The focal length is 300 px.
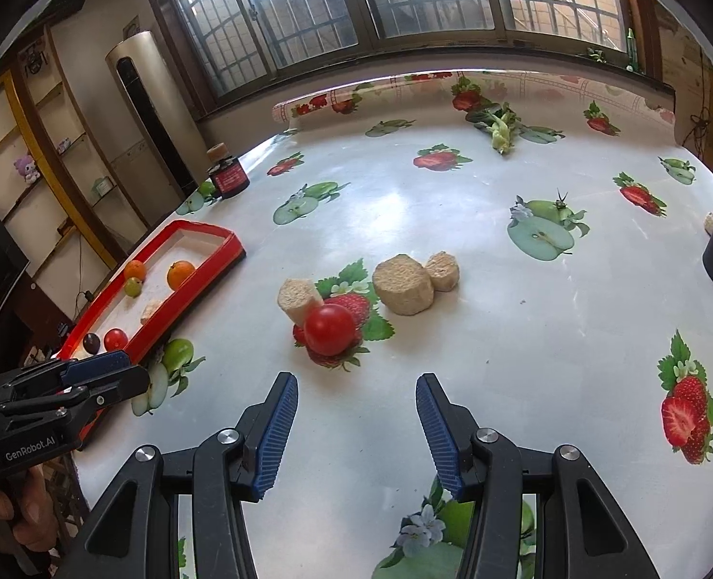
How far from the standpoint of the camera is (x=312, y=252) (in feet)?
0.886

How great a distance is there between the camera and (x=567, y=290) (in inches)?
6.67

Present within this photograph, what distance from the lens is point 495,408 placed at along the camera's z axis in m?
0.137

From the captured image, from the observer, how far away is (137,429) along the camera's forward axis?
0.599 ft

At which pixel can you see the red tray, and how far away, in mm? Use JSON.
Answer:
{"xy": [204, 280], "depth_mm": 263}

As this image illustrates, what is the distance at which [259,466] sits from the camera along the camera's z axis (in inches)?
2.66

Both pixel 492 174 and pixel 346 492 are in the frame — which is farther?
pixel 492 174

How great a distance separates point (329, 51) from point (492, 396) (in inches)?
67.99

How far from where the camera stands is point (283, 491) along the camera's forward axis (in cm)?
13.3

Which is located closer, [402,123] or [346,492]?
[346,492]

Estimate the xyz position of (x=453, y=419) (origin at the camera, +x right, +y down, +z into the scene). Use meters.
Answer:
(0.031, 0.041, 0.083)

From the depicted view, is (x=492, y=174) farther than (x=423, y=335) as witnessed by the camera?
Yes

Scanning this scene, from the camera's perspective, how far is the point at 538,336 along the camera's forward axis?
156 mm

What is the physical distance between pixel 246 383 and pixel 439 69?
1366 millimetres

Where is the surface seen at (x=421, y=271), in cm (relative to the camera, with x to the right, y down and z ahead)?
(4.1, -1.2, 18.2)

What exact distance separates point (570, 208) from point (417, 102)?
399mm

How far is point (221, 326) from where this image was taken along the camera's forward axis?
0.780 ft

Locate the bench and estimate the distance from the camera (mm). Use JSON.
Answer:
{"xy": [514, 337], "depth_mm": 161}

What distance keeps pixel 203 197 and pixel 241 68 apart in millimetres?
1829
